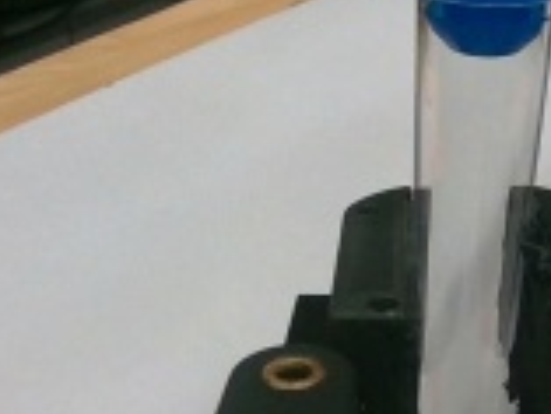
What is the depth value of the capped tube at (479, 212) in centimetres? Just the number.
=> 7.4
Is distance camera to the point at (549, 117) smaller than 20 centimetres?
=> no
Check whether the distance from the camera to the point at (247, 398) exceeds 17 centimetres.
=> no
the depth at the point at (510, 170) in centimetres? Just the number.
=> 7.2
From this vantage point, how far off is the point at (261, 370) in centimetres? Just the number.
=> 7.3
The point at (5, 33) vs the point at (391, 124): how much deeper into the scene is the first in centimetres? Just the number.
=> 159.1
The point at (85, 15) is less than 410 centimetres from camera, true?
=> yes
